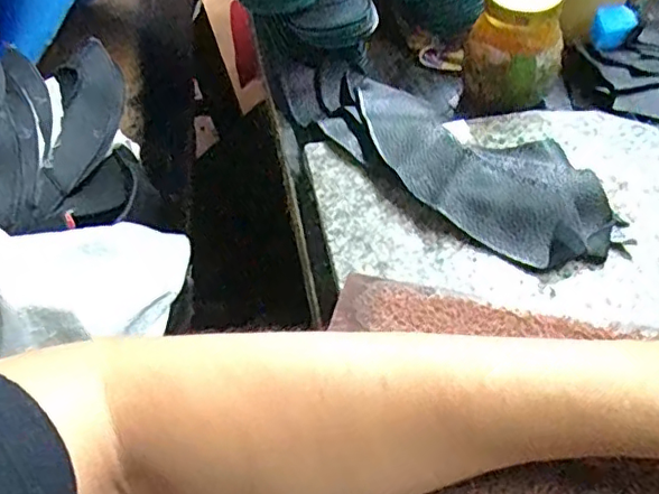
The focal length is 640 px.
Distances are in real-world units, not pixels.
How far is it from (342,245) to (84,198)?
469 mm

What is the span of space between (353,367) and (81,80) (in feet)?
2.323

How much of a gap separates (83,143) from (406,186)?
1.685 ft

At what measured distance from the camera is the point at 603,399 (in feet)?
0.762

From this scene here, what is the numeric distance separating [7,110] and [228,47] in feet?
3.126

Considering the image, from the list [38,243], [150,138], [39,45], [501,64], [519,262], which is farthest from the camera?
[150,138]

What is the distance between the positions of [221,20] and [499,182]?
1.294 meters

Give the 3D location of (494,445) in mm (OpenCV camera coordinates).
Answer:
(61, 74, 236)

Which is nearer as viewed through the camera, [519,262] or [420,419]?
[420,419]

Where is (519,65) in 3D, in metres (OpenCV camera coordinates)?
(0.141, -0.135, 0.475)

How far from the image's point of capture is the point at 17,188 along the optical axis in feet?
2.272

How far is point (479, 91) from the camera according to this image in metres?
0.494

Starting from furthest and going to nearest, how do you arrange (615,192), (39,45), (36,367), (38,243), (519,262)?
(39,45), (38,243), (615,192), (519,262), (36,367)

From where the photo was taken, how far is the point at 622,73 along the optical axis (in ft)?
1.675

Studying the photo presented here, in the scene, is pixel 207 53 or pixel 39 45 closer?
pixel 39 45

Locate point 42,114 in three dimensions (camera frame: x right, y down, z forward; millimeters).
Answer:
(-338, -156, 745)

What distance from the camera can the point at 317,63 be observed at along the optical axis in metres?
0.522

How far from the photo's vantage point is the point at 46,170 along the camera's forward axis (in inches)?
29.10

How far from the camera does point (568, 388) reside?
237 millimetres

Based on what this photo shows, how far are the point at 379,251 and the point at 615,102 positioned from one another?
0.794 ft

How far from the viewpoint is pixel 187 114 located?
3.888 ft

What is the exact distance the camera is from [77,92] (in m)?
0.795

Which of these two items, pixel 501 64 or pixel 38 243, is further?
pixel 38 243
